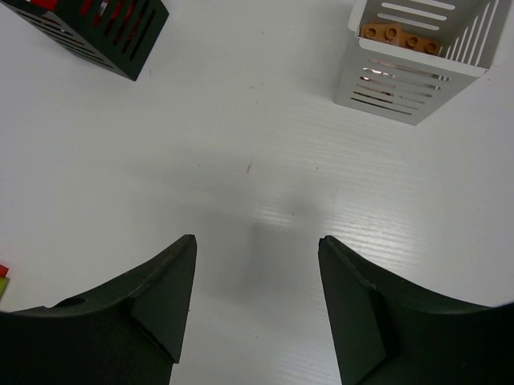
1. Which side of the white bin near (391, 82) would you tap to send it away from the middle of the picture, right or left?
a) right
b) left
b
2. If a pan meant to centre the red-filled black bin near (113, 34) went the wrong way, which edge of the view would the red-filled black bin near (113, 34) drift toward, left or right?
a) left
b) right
a
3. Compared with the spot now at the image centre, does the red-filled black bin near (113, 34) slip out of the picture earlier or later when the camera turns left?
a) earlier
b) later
b
